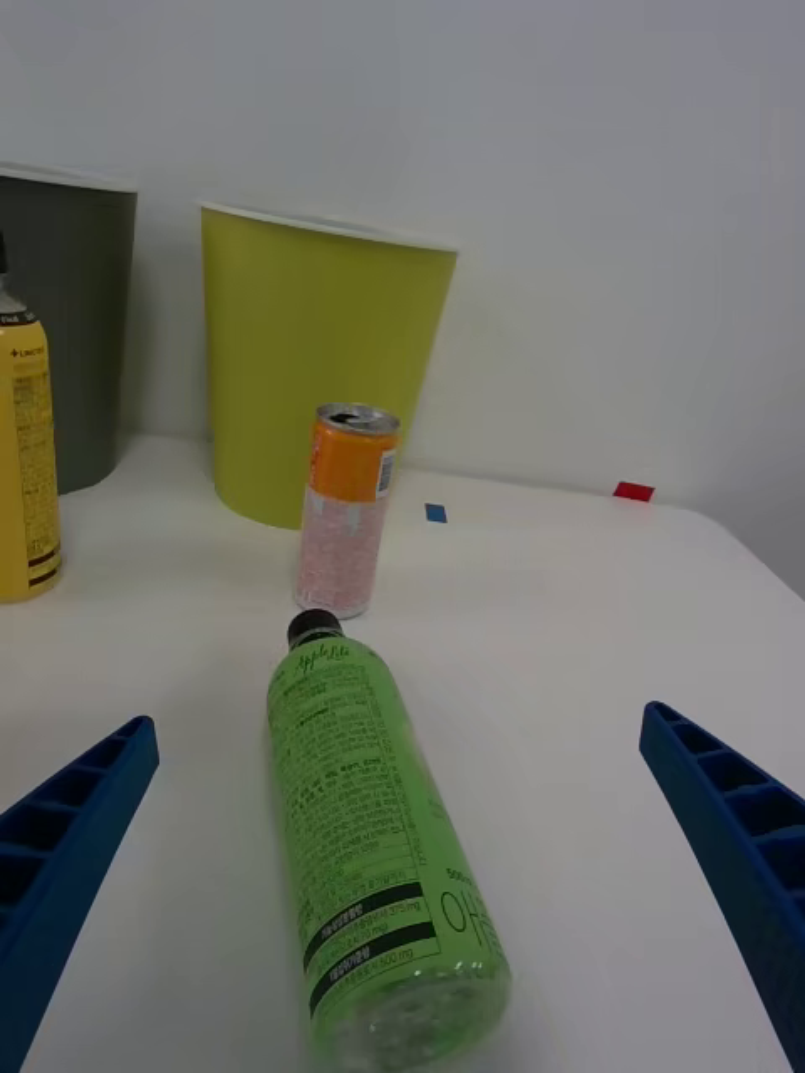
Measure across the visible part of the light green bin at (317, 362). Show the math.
True size ≈ 23.2 cm
Opposite edges: (283, 527), (330, 225)
Apparent size = √((330 - 283)² + (527 - 225)²) = 306 px
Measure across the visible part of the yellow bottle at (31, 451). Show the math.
True size ≈ 16.7 cm
Opposite edges: (31, 312), (31, 597)
Apparent size = 597 - 312 = 285 px
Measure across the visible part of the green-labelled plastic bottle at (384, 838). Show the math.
True size ≈ 6.4 cm
Opposite edges: (284, 855), (452, 828)
Apparent size = √((452 - 284)² + (855 - 828)²) = 170 px
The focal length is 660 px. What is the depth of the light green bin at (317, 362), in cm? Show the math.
Distance from the camera = focal length × true size / apparent size = 660 × 23.2 / 306 = 50.0 cm
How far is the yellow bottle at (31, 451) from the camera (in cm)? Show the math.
Distance from the camera = focal length × true size / apparent size = 660 × 16.7 / 285 = 38.7 cm
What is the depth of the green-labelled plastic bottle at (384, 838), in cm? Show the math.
Distance from the camera = focal length × true size / apparent size = 660 × 6.4 / 170 = 24.8 cm
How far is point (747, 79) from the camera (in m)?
0.548
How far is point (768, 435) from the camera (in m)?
0.713
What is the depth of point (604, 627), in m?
0.492
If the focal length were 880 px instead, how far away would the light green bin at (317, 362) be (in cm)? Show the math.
Distance from the camera = focal length × true size / apparent size = 880 × 23.2 / 306 = 66.7 cm
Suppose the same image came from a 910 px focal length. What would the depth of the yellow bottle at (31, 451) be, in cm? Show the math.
Distance from the camera = focal length × true size / apparent size = 910 × 16.7 / 285 = 53.3 cm
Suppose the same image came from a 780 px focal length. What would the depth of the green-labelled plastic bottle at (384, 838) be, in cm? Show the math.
Distance from the camera = focal length × true size / apparent size = 780 × 6.4 / 170 = 29.4 cm
